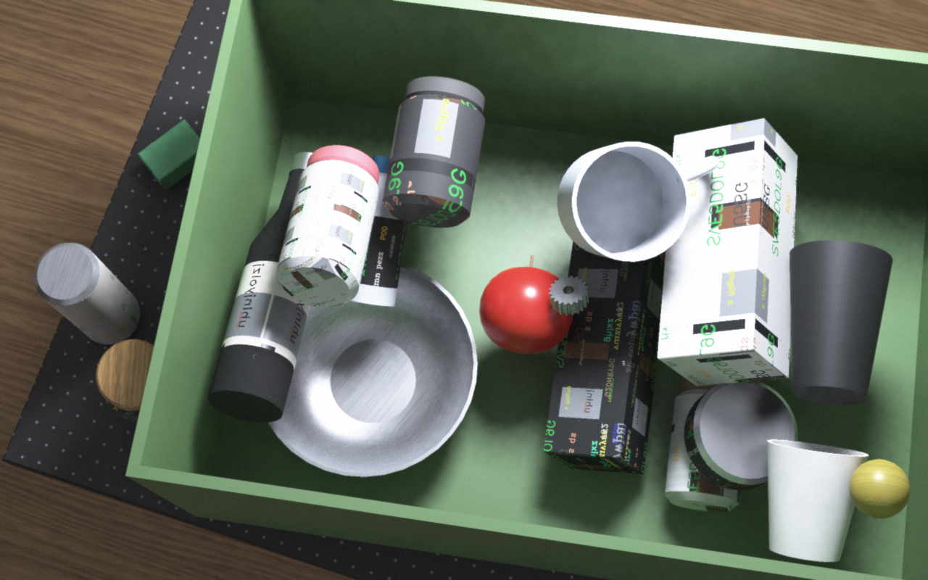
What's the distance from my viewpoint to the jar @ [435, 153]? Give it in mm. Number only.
1097
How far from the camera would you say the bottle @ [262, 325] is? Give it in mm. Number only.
1108
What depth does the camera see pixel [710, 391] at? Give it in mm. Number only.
1116
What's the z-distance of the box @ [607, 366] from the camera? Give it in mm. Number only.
1143
